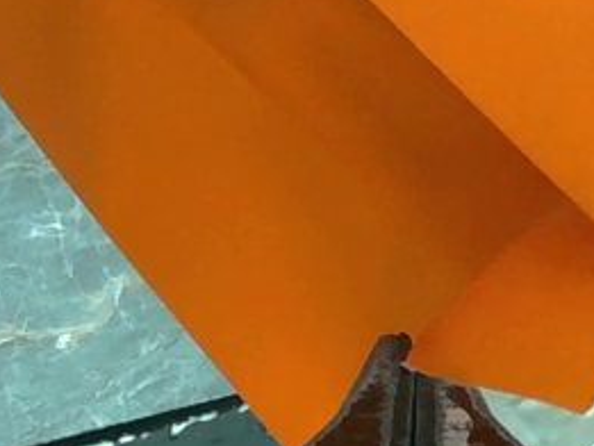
What's the camera depth reading for the point at x=30, y=337 (millimeters)? Number only.
=> 374
Calculate the distance from the point at x=30, y=337 to the point at x=158, y=308. Use millimeters. Number only.
=> 54
how far away is the point at x=158, y=308 from the camera in this shot
Use millimeters. Number only.
=> 408
Guess how far the point at x=162, y=342 is from the lens. Use millimeters. Number only.
=> 415
What distance is the point at x=124, y=428 from the camera at (millimeters)? Number only.
=> 418
What's the distance between the point at x=124, y=428 and the point at x=162, y=342 (millimeters)? Number only.
=> 39
